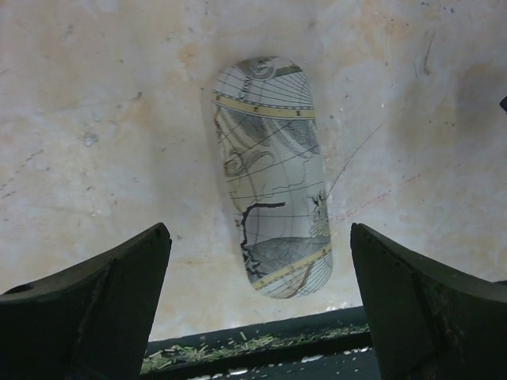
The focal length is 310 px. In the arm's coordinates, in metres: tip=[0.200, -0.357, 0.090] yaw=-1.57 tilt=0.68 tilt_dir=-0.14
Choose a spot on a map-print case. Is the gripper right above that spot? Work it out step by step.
Map-print case: pixel (273, 174)
Spot straight below the gripper: (252, 208)
Offset right in the picture: about 0.013 m
Offset up in the picture: about 0.021 m
Picture right, in the arm's axes = (cos(yaw), sin(yaw)) = (cos(-1.57), sin(-1.57)) = (0.001, -1.000)
Picture up, in the arm's axes = (-sin(yaw), cos(yaw)) = (1.000, 0.001)
Move = offset right * picture right + offset up * picture up = 0.013 * (0.001, -1.000) + 0.021 * (1.000, 0.001) = (0.021, -0.013) m
New position = tip + move = (0.200, -0.357) + (0.021, -0.013) = (0.221, -0.370) m
Length of the move = sqrt(0.021^2 + (-0.013)^2) = 0.025 m
Lined up (within 0.02 m)? 0.025 >= 0.02, so no
